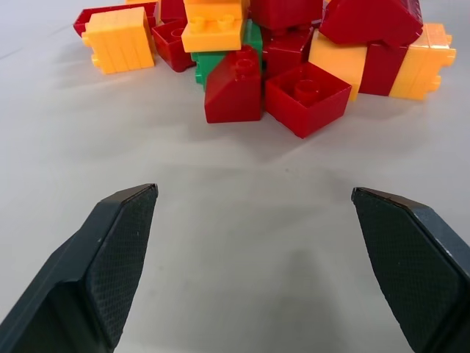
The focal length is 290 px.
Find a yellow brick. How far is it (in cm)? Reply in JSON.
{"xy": [214, 26], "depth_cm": 16.4}
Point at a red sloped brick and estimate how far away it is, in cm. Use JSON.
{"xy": [233, 88], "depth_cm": 15.7}
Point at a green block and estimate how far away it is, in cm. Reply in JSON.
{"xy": [208, 65], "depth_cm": 17.7}
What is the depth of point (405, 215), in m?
0.07
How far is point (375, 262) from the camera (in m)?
0.09
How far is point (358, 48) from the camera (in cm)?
16.1
